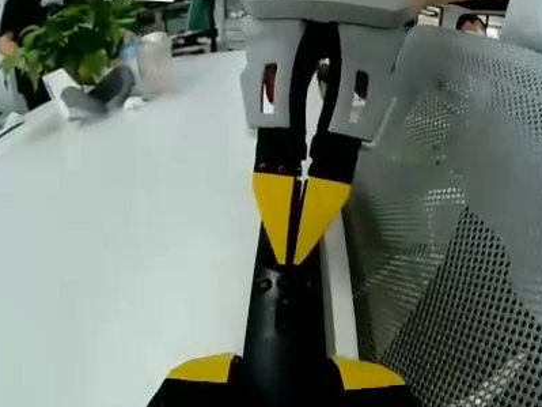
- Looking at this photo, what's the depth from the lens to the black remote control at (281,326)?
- 121 millimetres
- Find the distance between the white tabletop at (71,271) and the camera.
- 174 millimetres
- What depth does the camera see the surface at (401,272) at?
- 173 millimetres
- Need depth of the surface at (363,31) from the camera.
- 118 millimetres
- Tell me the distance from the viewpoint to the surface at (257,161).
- 138 millimetres
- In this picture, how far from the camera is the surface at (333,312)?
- 145 millimetres
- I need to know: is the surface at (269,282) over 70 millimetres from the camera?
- Yes
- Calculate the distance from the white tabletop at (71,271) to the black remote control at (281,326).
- 164 millimetres
